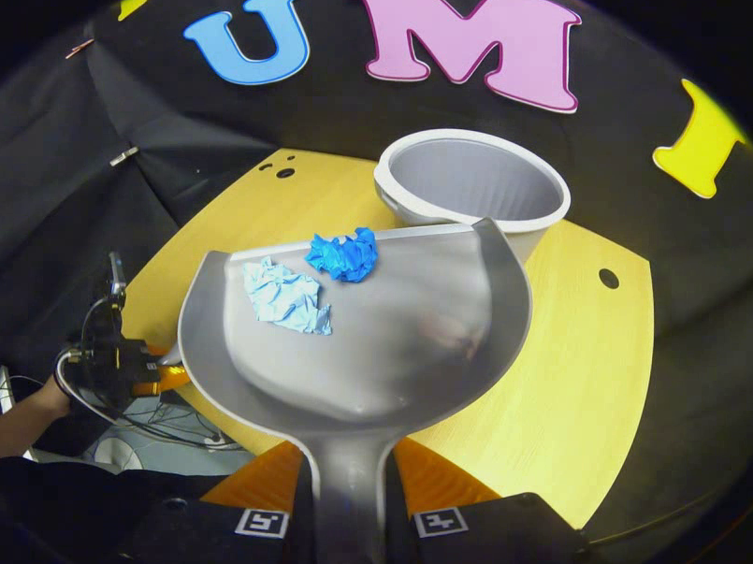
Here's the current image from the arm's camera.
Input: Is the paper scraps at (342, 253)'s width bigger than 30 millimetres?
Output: yes
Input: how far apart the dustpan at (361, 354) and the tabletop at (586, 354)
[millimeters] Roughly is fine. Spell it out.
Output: three hundred ninety-six millimetres
